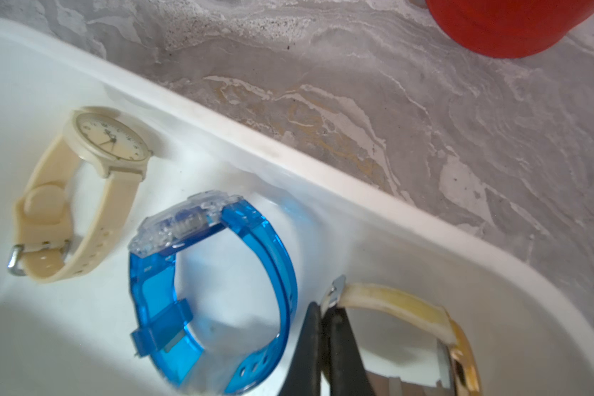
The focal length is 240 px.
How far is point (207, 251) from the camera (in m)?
0.123
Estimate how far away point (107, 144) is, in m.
0.107
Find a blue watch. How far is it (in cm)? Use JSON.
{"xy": [212, 211], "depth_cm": 9.3}
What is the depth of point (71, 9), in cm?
15.5
